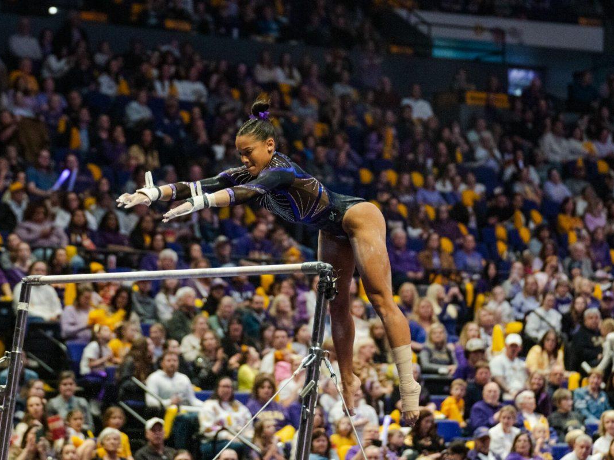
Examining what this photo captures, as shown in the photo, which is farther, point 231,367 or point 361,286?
point 361,286

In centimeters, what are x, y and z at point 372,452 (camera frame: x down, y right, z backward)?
(172, 50, -1415)

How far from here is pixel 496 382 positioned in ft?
60.1

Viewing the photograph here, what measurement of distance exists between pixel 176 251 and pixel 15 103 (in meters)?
3.45

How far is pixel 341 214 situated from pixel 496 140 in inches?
747

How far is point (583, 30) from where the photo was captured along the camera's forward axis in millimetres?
34724

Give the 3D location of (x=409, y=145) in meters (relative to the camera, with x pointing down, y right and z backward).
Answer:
(-1.26, 1.52, -27.13)

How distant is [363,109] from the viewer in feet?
92.6

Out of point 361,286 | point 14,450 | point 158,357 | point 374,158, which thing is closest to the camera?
point 14,450

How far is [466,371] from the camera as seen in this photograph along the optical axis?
18.4m

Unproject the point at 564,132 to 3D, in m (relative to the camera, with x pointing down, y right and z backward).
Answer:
(-1.61, 4.24, -30.16)

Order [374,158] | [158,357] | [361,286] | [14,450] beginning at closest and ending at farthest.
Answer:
[14,450] < [158,357] < [361,286] < [374,158]

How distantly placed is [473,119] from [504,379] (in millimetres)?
11302

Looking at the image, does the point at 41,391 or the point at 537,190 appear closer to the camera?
the point at 41,391

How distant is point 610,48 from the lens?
35.2 metres

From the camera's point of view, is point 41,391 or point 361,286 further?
point 361,286

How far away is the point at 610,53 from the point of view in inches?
1380

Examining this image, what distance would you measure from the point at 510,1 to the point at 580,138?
5.99m

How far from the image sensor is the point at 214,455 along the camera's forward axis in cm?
1234

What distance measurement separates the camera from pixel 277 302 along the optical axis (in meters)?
18.2

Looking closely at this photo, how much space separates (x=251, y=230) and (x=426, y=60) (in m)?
10.8

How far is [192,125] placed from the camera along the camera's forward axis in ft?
78.9

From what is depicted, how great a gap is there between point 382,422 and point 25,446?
424 cm
